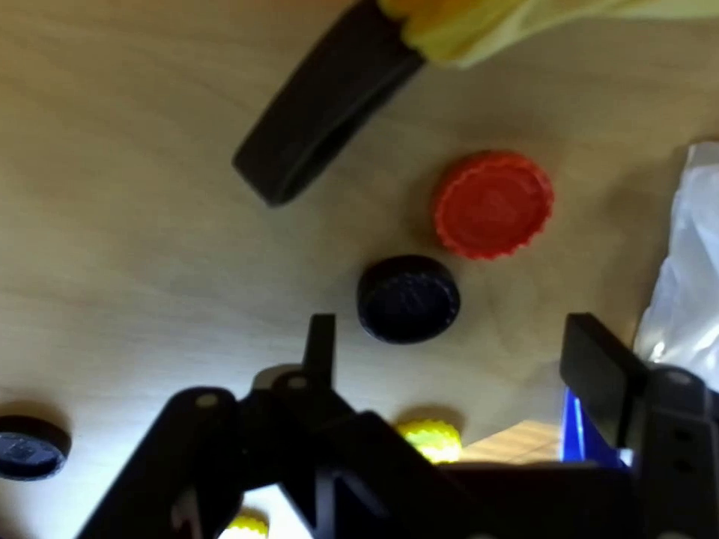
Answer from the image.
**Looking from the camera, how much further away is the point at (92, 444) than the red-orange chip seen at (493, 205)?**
59 mm

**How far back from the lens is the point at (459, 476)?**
93 mm

